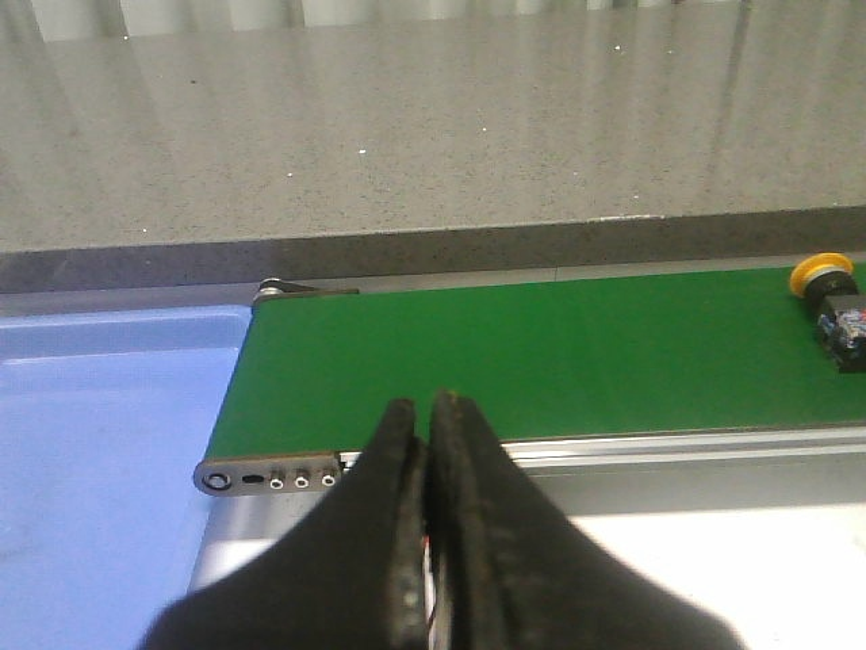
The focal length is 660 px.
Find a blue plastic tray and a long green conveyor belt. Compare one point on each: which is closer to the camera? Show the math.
Blue plastic tray: at (112, 396), depth ≈ 51.9 cm
Long green conveyor belt: at (690, 351), depth ≈ 41.8 cm
Comparison: 41.8 < 51.9
Closer: long green conveyor belt
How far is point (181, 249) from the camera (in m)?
0.524
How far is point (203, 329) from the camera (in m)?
0.555
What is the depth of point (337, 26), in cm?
106.5
